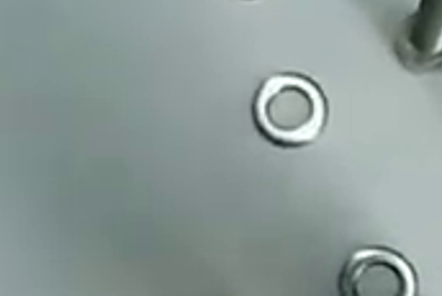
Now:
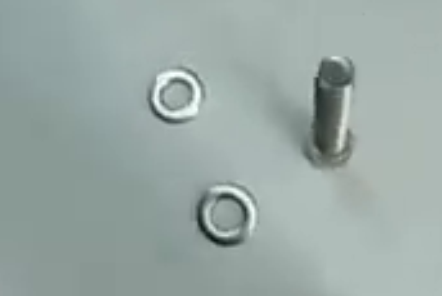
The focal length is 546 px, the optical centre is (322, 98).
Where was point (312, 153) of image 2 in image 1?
[404, 50]
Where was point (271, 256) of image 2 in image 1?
[336, 168]
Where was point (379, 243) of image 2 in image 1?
out of view
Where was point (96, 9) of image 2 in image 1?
out of view
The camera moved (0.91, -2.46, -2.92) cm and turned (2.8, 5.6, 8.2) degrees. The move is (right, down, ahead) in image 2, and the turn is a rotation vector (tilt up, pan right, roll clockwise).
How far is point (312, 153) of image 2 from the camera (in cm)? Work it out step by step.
Same point in image 1: (404, 50)
Lens distortion: small
Without the rotation = (404, 50) rotated by (-2.8, -5.6, -8.2) degrees = (344, 70)
Parallax in y = 70 - 153 = -83 px
Pixels from centre = 70 - 98 = -28 px
Depth = (focal length · move down - pixels from centre · move ahead) / parallax = (546 · (-2.46) - (-28) · (-2.92)) / (-83) = (-1343.16 - 81.76) / (-83) = -1424.92 / (-83) = 17.2 cm
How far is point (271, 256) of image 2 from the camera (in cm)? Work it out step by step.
Same point in image 1: (336, 168)
Lens distortion: too large to triangulate
Depth by eye ≈ 16.5 cm
